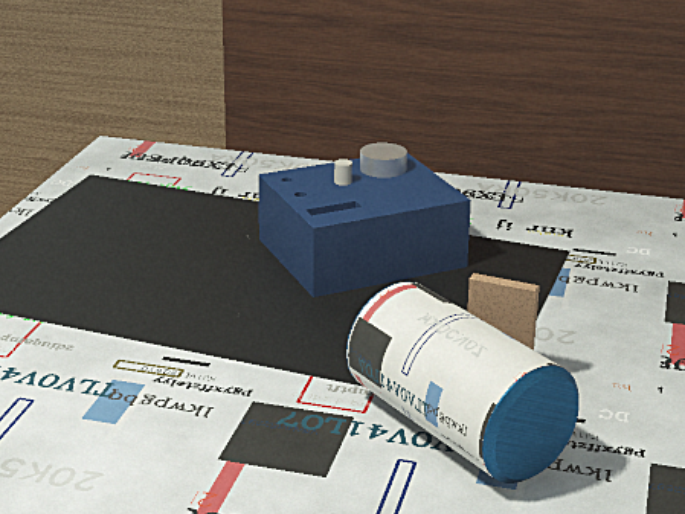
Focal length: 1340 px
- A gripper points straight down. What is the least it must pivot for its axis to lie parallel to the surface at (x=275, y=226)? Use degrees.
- 0 degrees.
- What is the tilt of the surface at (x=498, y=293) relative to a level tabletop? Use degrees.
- 90 degrees.
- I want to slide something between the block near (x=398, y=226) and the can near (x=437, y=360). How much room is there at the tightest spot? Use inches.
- 4 in.
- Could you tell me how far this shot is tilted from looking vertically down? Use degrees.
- 64 degrees.
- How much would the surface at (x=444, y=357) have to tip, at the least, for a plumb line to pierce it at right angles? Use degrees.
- 40 degrees.
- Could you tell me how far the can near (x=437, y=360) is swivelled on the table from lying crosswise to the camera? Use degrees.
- 53 degrees.
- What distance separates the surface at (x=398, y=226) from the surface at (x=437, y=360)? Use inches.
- 8 in.
